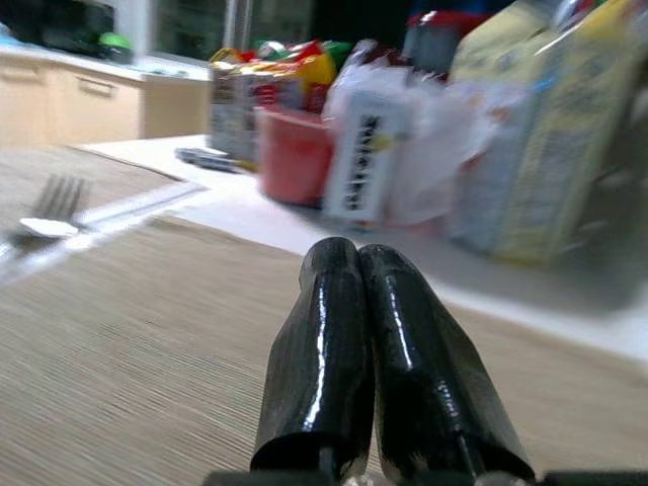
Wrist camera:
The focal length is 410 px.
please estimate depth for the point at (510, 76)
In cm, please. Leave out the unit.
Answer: 31.9
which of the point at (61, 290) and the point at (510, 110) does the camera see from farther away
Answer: point at (510, 110)
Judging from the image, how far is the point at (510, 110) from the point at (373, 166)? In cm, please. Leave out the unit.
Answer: 11.6
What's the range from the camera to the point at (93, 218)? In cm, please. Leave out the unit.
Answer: 28.1
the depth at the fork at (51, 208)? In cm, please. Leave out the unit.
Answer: 28.3
